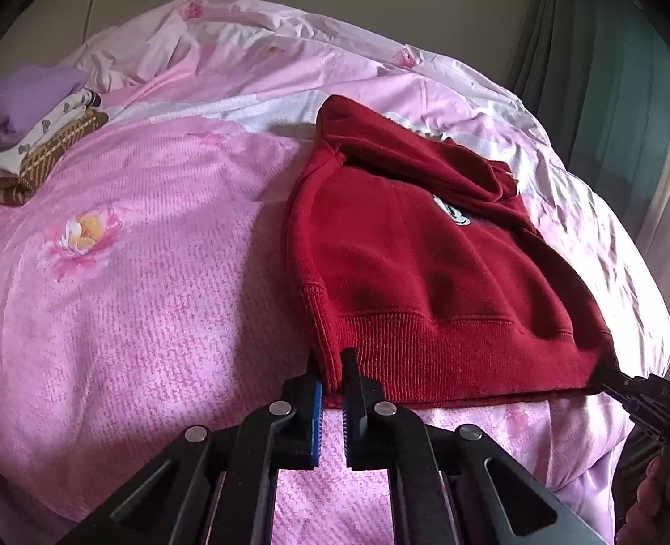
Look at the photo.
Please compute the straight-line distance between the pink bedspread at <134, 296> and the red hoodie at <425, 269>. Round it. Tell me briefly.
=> Close to 0.17 meters.
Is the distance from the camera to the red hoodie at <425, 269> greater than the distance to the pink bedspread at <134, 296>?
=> Yep
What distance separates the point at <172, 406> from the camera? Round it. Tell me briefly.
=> Maybe 0.08 meters.
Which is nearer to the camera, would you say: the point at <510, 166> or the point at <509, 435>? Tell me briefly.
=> The point at <509, 435> is nearer.
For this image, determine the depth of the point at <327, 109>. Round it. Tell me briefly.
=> Around 0.32 meters.
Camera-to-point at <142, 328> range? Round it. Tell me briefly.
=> Around 0.10 meters.
